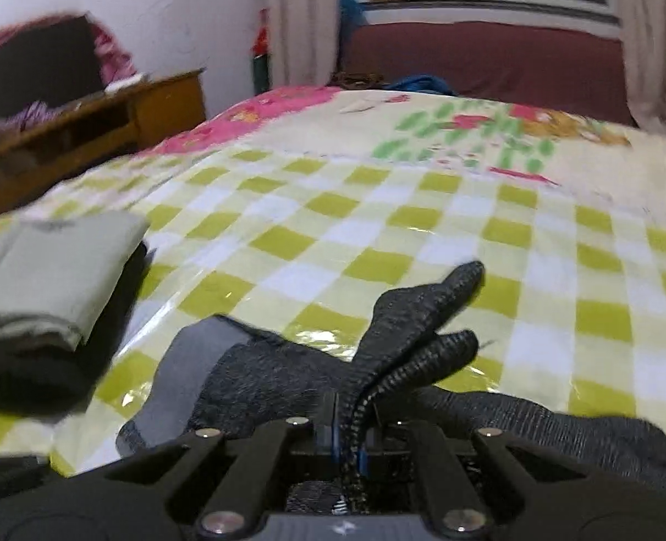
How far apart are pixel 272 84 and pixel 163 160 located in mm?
1759

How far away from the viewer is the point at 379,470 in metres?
0.089

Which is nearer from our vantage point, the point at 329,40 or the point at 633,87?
the point at 633,87

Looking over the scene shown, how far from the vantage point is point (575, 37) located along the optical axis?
1498 mm

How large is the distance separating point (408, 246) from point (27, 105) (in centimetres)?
165.0

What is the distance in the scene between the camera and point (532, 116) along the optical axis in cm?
92.1

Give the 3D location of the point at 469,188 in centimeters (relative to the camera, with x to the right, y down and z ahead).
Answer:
(19.1, -11.8, 54.5)

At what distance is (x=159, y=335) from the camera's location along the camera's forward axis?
33.4cm

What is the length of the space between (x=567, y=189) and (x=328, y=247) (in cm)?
38.2

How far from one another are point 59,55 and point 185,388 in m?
1.818

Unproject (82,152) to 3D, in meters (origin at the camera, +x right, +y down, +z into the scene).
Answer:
(-0.898, -0.441, 1.221)

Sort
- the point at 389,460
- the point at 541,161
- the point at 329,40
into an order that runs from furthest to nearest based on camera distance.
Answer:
the point at 329,40, the point at 541,161, the point at 389,460

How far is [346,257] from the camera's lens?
0.419m

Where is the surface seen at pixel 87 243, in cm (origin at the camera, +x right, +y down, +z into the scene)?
(-27.2, -3.5, 39.4)

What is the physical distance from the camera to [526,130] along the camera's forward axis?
0.802 m

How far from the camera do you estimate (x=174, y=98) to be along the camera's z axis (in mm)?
1498

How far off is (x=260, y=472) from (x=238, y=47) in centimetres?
270.6

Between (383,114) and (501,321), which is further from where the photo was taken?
(383,114)

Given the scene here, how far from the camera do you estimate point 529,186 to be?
0.541 m

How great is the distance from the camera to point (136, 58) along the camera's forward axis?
5.717 feet

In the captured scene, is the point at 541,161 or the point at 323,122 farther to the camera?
the point at 323,122

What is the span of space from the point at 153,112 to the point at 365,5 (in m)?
1.495

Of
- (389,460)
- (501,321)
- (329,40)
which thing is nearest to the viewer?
(389,460)
